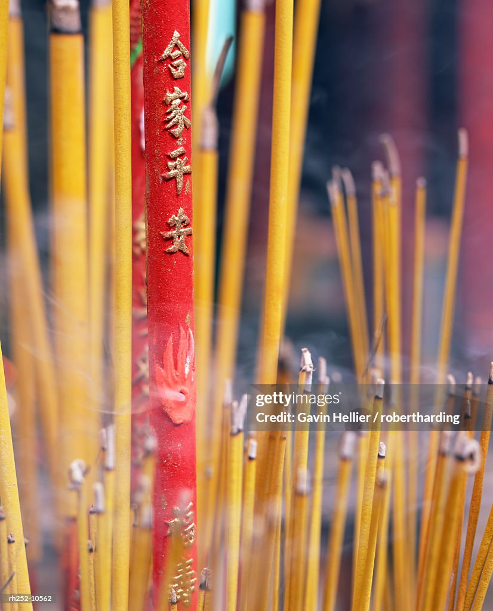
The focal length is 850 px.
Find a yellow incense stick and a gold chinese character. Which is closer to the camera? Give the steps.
Yellow incense stick: pixel (446, 306), depth ~ 38.2 cm
Gold chinese character: pixel (175, 55), depth ~ 29.9 cm
Depths: 29.9 < 38.2
Answer: gold chinese character
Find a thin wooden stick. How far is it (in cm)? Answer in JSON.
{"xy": [369, 492], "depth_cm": 30.4}
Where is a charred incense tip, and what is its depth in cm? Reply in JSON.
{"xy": [209, 129], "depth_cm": 35.1}
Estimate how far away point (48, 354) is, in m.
0.350
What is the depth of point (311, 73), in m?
0.365
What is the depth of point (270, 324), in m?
0.327
